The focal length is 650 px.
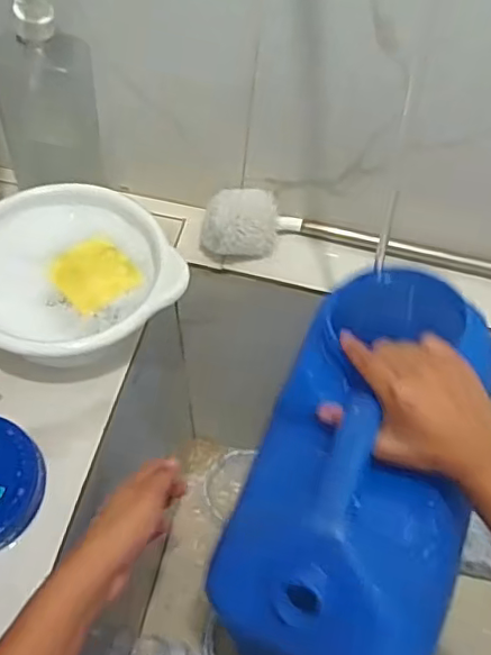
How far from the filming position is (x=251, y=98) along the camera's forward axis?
0.633 meters

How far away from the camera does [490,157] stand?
2.051 ft

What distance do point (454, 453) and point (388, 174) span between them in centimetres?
32.2

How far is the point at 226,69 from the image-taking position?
2.012ft

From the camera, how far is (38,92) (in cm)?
61.9

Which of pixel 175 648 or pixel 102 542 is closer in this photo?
pixel 102 542

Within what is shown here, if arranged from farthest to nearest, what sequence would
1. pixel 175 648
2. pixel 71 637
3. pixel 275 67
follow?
1. pixel 175 648
2. pixel 275 67
3. pixel 71 637

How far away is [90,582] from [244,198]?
41.4 cm

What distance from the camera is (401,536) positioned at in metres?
0.478

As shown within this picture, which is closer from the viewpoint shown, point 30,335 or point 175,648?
point 30,335

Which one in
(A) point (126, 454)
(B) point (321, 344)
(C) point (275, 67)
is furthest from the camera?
(A) point (126, 454)

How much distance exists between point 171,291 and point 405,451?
0.827ft

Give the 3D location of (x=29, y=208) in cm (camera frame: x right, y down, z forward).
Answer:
(-21.8, -12.0, 63.8)

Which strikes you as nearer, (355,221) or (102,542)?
(102,542)

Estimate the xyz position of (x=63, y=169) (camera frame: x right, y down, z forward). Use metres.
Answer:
(-0.195, -0.169, 0.680)

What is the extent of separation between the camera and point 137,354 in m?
0.643

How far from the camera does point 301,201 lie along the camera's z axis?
2.371 ft

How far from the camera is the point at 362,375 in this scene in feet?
1.615

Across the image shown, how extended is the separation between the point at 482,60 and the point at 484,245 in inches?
8.23

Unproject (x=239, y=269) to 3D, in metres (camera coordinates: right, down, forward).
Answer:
(-0.007, -0.065, 0.719)

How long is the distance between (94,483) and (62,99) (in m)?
0.363

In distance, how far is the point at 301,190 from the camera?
2.338ft

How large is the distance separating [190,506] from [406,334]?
52.9 centimetres
